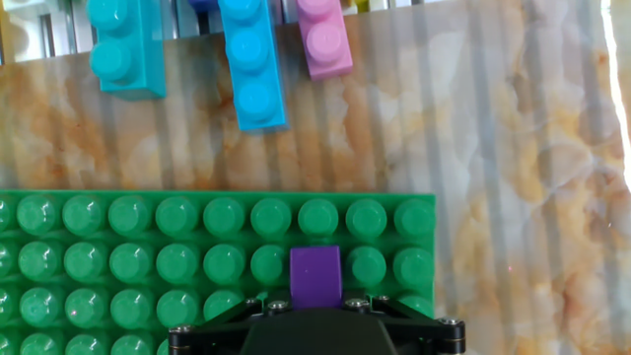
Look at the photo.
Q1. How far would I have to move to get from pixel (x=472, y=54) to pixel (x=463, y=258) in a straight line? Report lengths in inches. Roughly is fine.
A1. About 6 inches apart.

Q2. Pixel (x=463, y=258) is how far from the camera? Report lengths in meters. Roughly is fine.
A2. Looks like 0.33 meters.

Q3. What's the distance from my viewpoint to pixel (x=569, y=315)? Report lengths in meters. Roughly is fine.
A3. The depth is 0.33 meters.

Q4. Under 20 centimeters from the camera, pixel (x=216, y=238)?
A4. nope

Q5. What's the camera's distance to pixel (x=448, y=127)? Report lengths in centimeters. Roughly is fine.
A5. Somewhere near 33 centimeters.

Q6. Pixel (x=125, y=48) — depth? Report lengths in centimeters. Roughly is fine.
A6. Roughly 28 centimeters.

